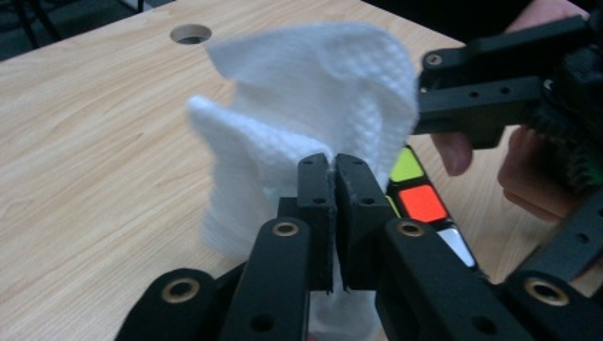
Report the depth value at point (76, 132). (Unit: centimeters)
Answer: It's roughly 26.9 cm from the lens.
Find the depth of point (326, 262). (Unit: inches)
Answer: It's 3.0 in away.
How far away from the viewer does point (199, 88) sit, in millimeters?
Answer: 318 mm or so.
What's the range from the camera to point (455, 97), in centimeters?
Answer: 11.9 cm from the camera.
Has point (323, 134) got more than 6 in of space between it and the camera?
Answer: No.
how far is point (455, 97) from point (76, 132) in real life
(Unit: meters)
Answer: I get 0.298 m.
